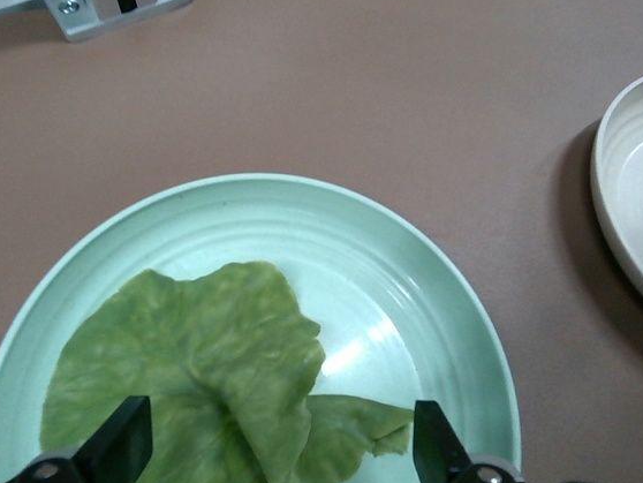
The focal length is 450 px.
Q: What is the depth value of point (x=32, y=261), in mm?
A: 205 millimeters
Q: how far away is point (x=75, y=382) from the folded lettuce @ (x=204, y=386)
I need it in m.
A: 0.053 meters
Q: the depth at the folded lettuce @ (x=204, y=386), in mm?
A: 168 millimeters
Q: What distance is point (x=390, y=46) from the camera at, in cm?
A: 28.6 centimeters
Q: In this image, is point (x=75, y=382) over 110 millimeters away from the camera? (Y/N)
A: Y
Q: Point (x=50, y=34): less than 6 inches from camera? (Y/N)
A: N
